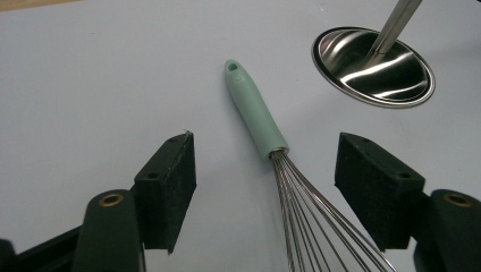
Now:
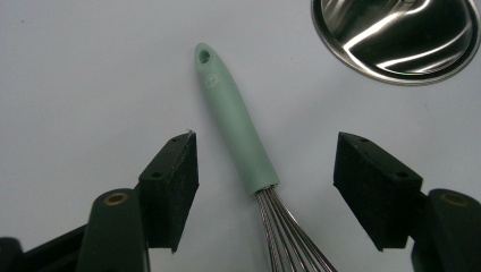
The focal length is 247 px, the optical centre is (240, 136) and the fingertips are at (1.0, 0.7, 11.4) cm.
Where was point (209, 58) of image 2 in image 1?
[236, 68]
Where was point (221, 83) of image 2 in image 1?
[246, 82]
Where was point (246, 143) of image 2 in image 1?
[263, 119]
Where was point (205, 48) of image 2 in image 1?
[234, 62]
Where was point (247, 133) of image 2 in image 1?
[264, 113]
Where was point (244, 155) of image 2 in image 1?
[260, 126]
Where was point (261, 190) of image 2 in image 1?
[274, 152]
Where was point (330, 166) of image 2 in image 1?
[331, 166]
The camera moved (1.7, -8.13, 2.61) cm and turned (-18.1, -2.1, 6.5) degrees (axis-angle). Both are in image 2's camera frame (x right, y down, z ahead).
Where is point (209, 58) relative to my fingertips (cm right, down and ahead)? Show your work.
In image 1: (236, 68)
Lens distortion: small
Without the rotation = (236, 68) rotated by (18.1, 2.1, -6.5) degrees = (231, -27)
Disparity in y = -27 − 58 = -85 px
Pixels from centre = -27 − 136 = -163 px
Depth = (focal length × move down − pixels from centre × move ahead) ÷ disparity = (247 × (-8.13) − (-163) × 2.61) ÷ (-85) = (-2008.11 − (-425.43)) ÷ (-85) = -1582.68 ÷ (-85) = 18.6 cm
Right of the camera = (x − centre x) × depth ÷ focal length = (209 − 240) × 18.6 ÷ 247 = -2.3 cm
Down from the camera = (y − centre y) × depth ÷ focal length = (58 − 136) × 18.6 ÷ 247 = -5.9 cm
Offset = (right, down, depth) − fingertips = (-2.3, -5.9, 18.6) − (1.0, 0.7, 11.4) = (-3.3, -6.6, 7.2) cm
Between the fingers? no
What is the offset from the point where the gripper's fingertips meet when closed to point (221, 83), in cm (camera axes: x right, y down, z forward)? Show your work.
In image 1: (246, 82)
Lens distortion: small
Without the rotation = (246, 82) rotated by (18.1, 2.1, -6.5) degrees = (245, -10)
Disparity in y = -10 − 83 = -93 px
Pixels from centre = -10 − 136 = -146 px
Depth = (focal length × move down − pixels from centre × move ahead) ÷ disparity = (247 × (-8.13) − (-146) × 2.61) ÷ (-93) = (-2008.11 − (-381.06)) ÷ (-93) = -1627.05 ÷ (-93) = 17.5 cm
Right of the camera = (x − centre x) × depth ÷ focal length = (221 − 240) × 17.5 ÷ 247 = -1.3 cm
Down from the camera = (y − centre y) × depth ÷ focal length = (83 − 136) × 17.5 ÷ 247 = -3.8 cm
Offset = (right, down, depth) − fingertips = (-1.3, -3.8, 17.5) − (1.0, 0.7, 11.4) = (-2.3, -4.5, 6.1) cm
Between the fingers? no
